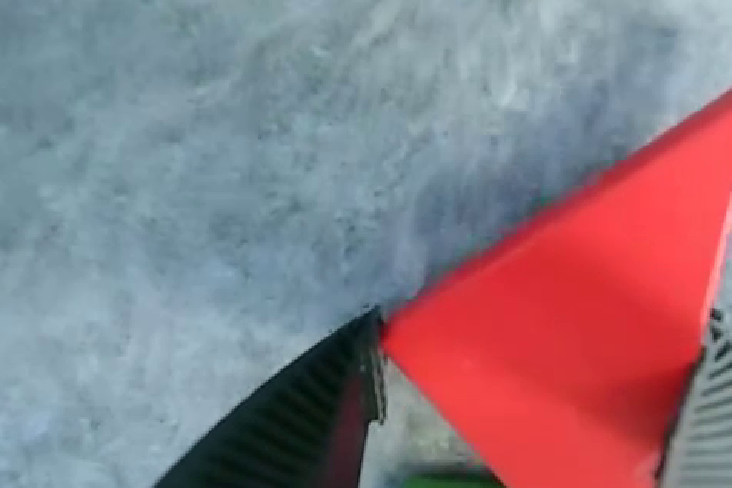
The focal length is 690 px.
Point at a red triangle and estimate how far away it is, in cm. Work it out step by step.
Pixel: (555, 348)
Edges: (460, 268), (701, 344)
Apparent size = √((701 − 460)² + (344 − 268)²) = 253 px
Actual size ≈ 3.7 cm
Distance from the camera = focal length × actual size ÷ apparent size = 690 × 3.7 ÷ 253 = 10.1 cm
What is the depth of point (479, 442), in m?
0.121
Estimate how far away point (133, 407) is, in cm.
13.3
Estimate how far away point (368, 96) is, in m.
0.098
